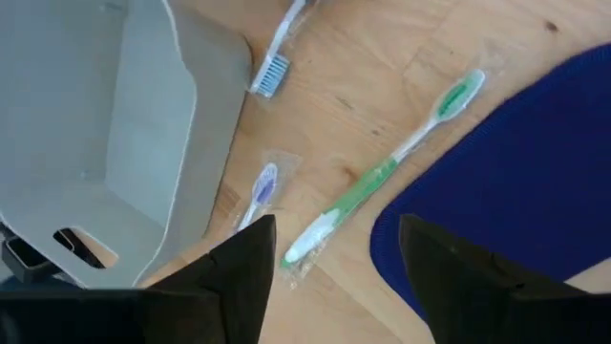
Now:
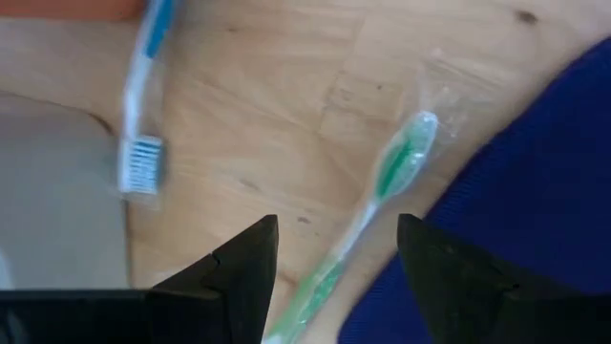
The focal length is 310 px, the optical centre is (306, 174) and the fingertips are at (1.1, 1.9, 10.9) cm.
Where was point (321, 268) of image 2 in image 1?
[380, 166]
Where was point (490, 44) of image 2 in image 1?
[527, 38]
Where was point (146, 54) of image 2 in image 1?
[304, 0]
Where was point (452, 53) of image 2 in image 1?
[504, 38]
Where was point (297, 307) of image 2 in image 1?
[355, 191]
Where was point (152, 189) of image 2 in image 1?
[270, 94]
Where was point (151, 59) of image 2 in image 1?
[305, 3]
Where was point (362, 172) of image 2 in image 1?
[424, 106]
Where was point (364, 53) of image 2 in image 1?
[447, 29]
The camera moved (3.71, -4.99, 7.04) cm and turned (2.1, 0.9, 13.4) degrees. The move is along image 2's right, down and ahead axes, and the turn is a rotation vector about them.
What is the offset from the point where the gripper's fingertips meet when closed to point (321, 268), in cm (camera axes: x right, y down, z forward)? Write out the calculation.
In image 1: (380, 166)
Lens distortion: small
With the camera's turn undone = (380, 166) rotated by (-2.1, -0.9, -13.4) degrees = (372, 161)
Disparity in y = 161 - 268 = -107 px
Pixels from centre = 161 - 174 = -13 px
Depth = (focal length * move down - pixels from centre * move ahead) / disparity = (310 * (-4.99) - (-13) * 7.04) / (-107) = (-1546.9 - (-91.52)) / (-107) = -1455.38 / (-107) = 13.6 cm
Right of the camera = (x - centre x) * depth / focal length = (321 - 306) * 13.6 / 310 = 0.7 cm
Down from the camera = (y - centre y) * depth / focal length = (268 - 174) * 13.6 / 310 = 4.1 cm
From the fingertips = (right, down, depth) - fingertips = (0.7, 4.1, 13.6) - (1.1, 1.9, 10.9) = (-0.4, 2.2, 2.7) cm
If I closed now, would that point be between the fingertips? no
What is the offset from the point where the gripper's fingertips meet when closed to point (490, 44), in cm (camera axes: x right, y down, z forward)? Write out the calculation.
In image 1: (527, 38)
Lens distortion: small
With the camera's turn undone = (527, 38) rotated by (-2.1, -0.9, -13.4) degrees = (481, 7)
Disparity in y = 7 - 44 = -37 px
Pixels from centre = 7 - 174 = -167 px
Depth = (focal length * move down - pixels from centre * move ahead) / disparity = (310 * (-4.99) - (-167) * 7.04) / (-37) = (-1546.9 - (-1175.68)) / (-37) = -371.22 / (-37) = 10.0 cm
Right of the camera = (x - centre x) * depth / focal length = (490 - 306) * 10.0 / 310 = 5.9 cm
Down from the camera = (y - centre y) * depth / focal length = (44 - 174) * 10.0 / 310 = -4.2 cm
From the fingertips = (right, down, depth) - fingertips = (5.9, -4.2, 10.0) - (1.1, 1.9, 10.9) = (4.8, -6.1, -0.9) cm
If I closed now, would that point be between the fingertips? no
